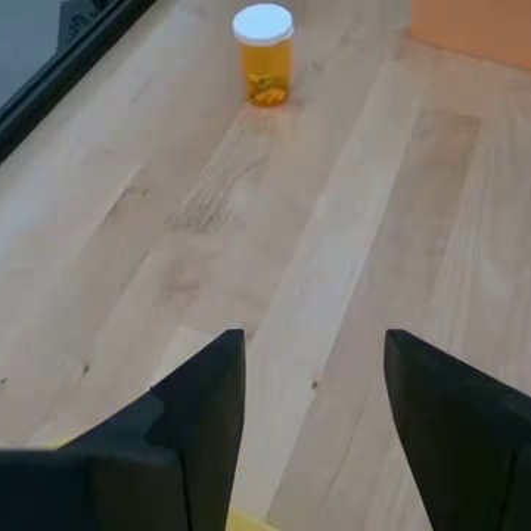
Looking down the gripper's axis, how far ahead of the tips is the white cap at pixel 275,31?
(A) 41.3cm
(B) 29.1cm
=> B
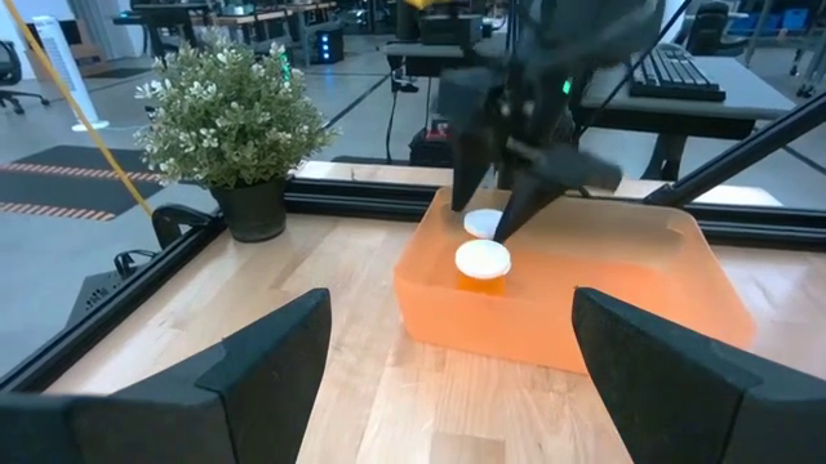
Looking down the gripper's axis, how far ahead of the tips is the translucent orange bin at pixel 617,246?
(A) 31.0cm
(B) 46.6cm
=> A
